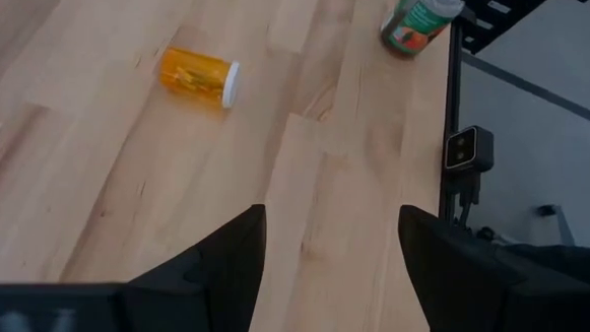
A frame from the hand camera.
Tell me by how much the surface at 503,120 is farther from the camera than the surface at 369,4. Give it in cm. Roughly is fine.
Depth difference is 115 cm.
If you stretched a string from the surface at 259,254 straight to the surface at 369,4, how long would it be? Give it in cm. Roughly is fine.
Close to 44 cm.
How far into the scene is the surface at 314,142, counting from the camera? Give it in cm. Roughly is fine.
36 cm or so.
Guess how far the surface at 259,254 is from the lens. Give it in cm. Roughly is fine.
9 cm from the camera.
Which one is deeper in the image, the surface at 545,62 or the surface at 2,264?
It's the surface at 545,62.
